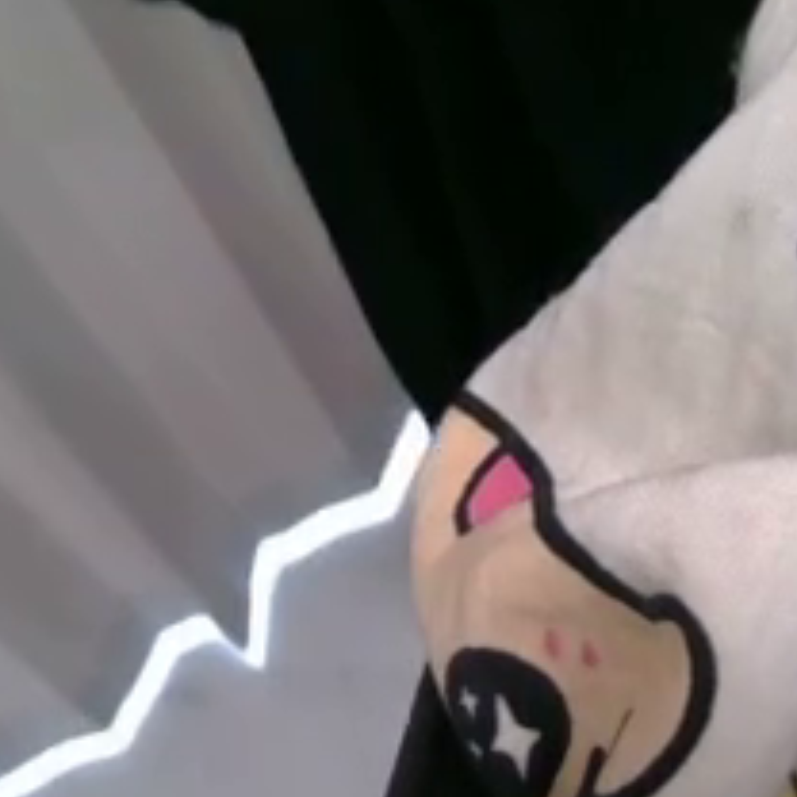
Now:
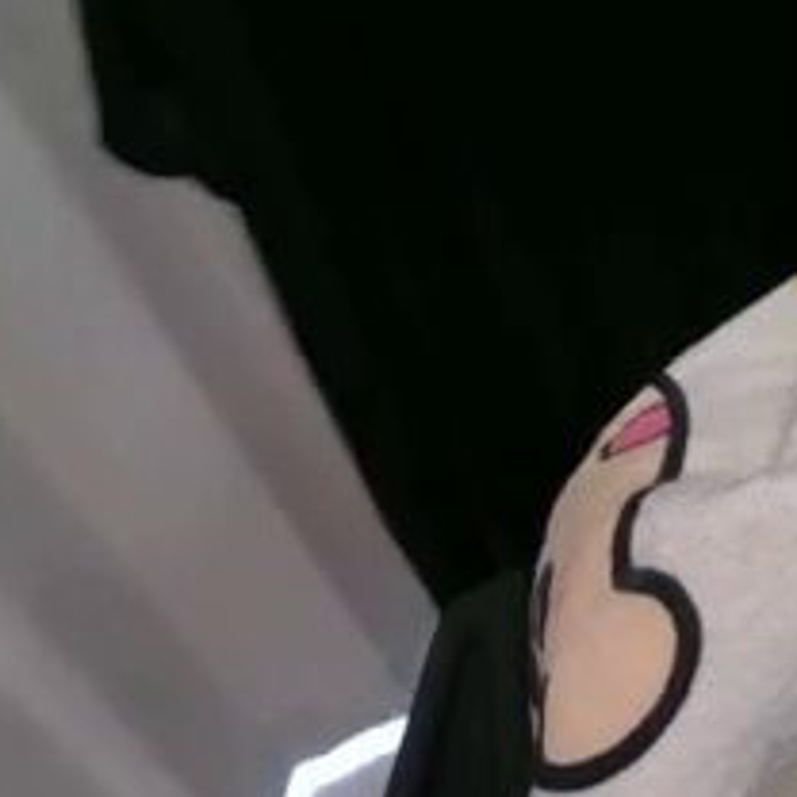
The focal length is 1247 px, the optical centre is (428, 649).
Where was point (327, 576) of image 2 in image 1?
[304, 364]
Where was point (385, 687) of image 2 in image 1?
[347, 475]
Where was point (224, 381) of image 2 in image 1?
[203, 165]
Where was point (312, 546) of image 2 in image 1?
[289, 333]
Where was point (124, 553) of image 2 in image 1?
[108, 340]
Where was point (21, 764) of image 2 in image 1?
[12, 547]
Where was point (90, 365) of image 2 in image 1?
[72, 149]
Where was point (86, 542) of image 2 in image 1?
[71, 329]
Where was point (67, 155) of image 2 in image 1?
out of view
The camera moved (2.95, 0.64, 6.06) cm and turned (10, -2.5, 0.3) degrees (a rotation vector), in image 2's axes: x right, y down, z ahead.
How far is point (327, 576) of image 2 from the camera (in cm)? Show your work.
Same point in image 1: (304, 364)
Lens distortion: small
Corrected for the turn = (304, 364) rotated by (-10, 2.5, -0.3) degrees = (360, 587)
Parallax in x = 360 − 327 = 33 px
Pixels from centre = 360 − 428 = -68 px
Depth = (focal length × move right − pixels from centre × move ahead) ÷ parallax = (1247 × 2.95 − (-68) × 6.06) ÷ 33 = (3678.65 − (-412.08)) ÷ 33 = 4090.73 ÷ 33 = 124.0 cm
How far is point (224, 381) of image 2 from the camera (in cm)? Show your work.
Same point in image 1: (203, 165)
Lens distortion: small
Corrected for the turn = (203, 165) rotated by (-10, 2.5, -0.3) degrees = (267, 405)
Parallax in x = 267 − 224 = 43 px
Pixels from centre = 267 − 428 = -161 px
Depth = (focal length × move right − pixels from centre × move ahead) ÷ parallax = (1247 × 2.95 − (-161) × 6.06) ÷ 43 = (3678.65 − (-975.66)) ÷ 43 = 4654.31 ÷ 43 = 108.2 cm
